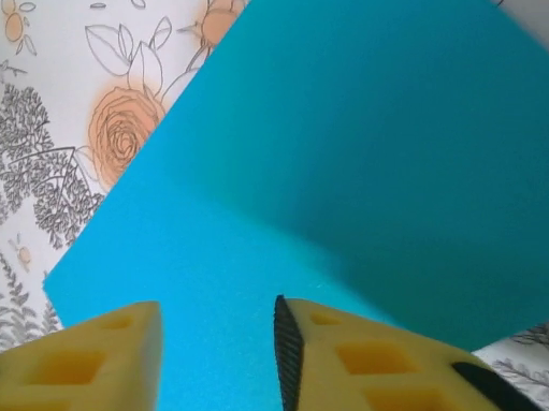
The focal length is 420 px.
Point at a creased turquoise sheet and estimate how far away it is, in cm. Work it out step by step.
Pixel: (352, 148)
Edge pixels: (180, 95), (506, 336)
Size in the image = √((506 - 180)² + (336 - 95)²) = 405 px
True size ≈ 10.1 cm
Depth = focal length · true size / size in the image = 420 · 10.1 / 405 = 10.5 cm
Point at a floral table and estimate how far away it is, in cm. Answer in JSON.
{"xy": [9, 62], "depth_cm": 18.0}
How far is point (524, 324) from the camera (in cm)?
8.7
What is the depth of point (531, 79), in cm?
8.1
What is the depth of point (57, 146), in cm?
16.9
